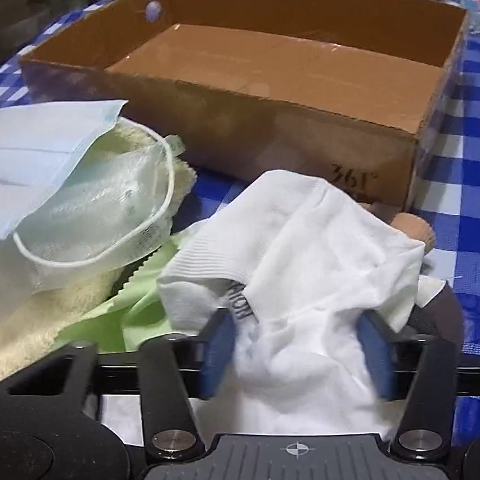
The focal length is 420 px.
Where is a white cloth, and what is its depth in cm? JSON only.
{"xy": [312, 259], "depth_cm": 15.4}
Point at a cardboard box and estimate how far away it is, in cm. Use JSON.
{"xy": [312, 79], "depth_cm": 34.3}
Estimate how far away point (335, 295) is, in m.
0.141
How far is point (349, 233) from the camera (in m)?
0.164
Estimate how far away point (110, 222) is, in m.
0.162
